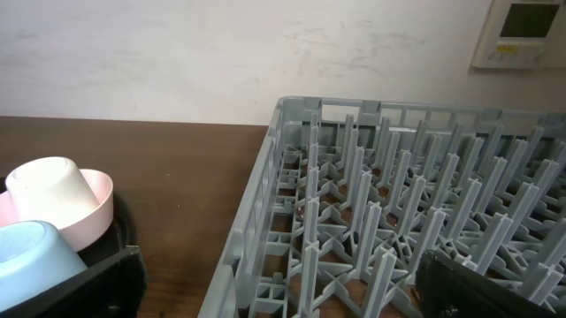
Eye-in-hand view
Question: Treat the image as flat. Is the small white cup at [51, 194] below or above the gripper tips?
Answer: Above

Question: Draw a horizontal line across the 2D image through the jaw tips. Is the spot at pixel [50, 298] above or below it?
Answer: Below

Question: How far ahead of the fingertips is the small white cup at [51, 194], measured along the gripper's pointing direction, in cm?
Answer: 16.4 centimeters

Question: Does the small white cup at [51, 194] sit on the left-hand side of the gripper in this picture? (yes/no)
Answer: Yes

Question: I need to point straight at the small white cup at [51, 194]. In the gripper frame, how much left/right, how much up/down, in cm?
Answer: 22.4 centimeters left; 7.7 centimeters down

